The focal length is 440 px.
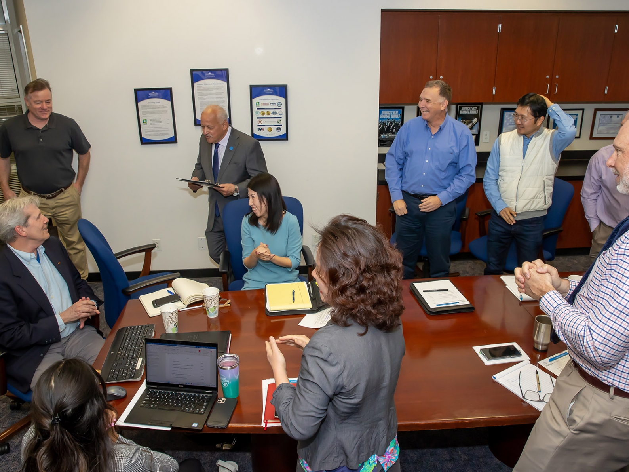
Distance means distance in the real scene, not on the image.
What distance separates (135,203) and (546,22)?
432 centimetres

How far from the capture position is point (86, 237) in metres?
2.51

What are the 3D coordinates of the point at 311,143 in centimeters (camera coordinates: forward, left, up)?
(410, 3, 86)

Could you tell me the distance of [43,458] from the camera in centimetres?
115

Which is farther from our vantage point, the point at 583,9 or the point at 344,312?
the point at 583,9

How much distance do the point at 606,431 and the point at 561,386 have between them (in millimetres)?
168

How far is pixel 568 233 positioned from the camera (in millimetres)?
4648

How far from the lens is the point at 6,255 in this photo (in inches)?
84.1

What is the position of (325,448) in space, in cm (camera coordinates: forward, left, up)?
(127, -3, -62)

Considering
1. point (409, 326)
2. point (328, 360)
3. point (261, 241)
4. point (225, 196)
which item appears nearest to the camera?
point (328, 360)

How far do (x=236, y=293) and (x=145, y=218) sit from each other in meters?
2.28

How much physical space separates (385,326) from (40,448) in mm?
968

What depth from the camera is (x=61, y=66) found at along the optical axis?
380cm

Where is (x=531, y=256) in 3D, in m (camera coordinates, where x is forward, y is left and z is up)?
(3.35, -1.66, -0.16)

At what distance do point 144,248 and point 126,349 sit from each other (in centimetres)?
140

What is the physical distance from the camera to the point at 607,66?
4.42 metres

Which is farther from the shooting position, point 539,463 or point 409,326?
point 409,326

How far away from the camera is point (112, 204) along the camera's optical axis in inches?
164

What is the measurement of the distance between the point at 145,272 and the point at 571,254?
4.37m

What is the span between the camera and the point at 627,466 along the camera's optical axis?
5.61 ft

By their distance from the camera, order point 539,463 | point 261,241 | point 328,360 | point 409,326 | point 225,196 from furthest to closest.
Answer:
point 225,196, point 261,241, point 409,326, point 539,463, point 328,360

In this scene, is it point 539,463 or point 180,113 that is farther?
point 180,113

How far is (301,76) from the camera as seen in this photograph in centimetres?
392
